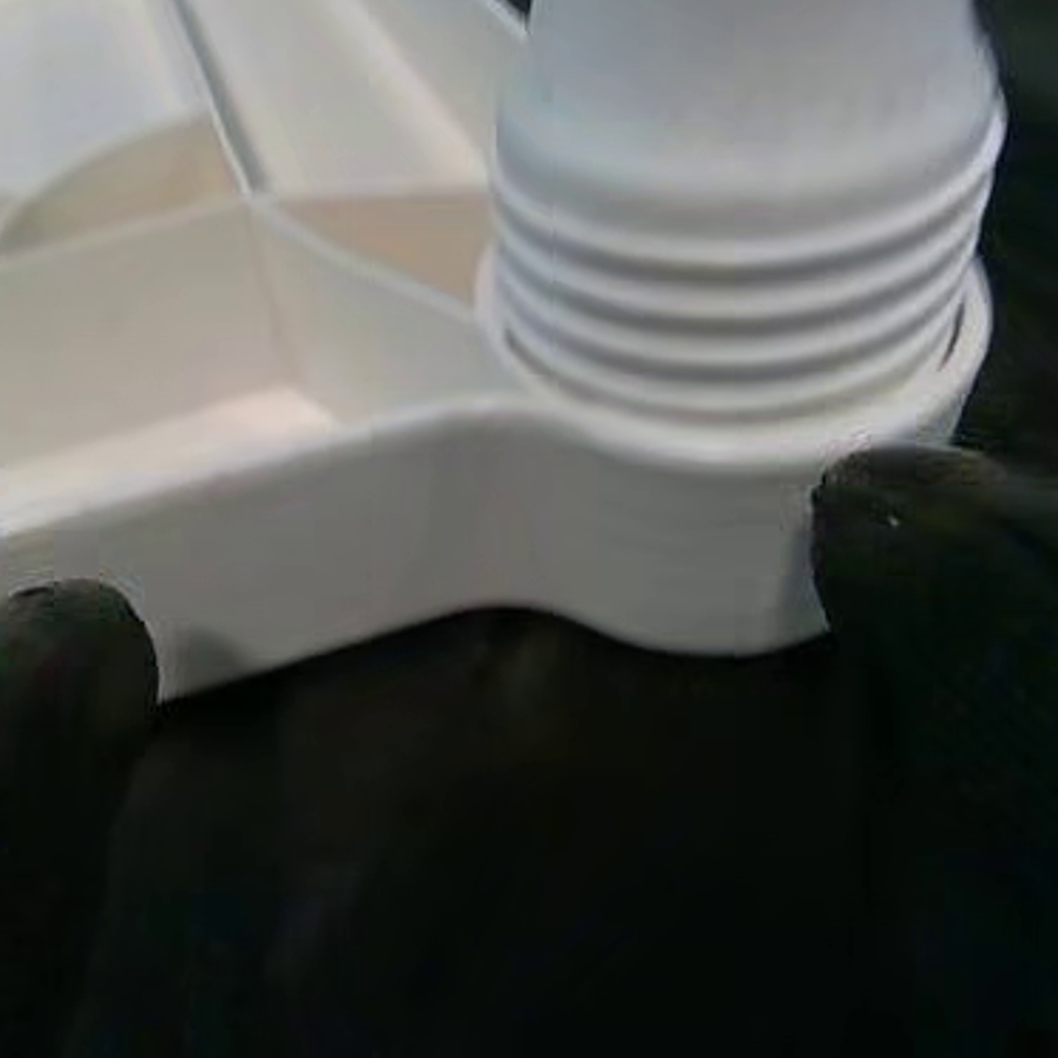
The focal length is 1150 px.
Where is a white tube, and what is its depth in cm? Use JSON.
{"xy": [753, 114], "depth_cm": 9.7}
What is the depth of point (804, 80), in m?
0.10
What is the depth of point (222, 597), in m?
0.13
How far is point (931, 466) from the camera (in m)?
0.09
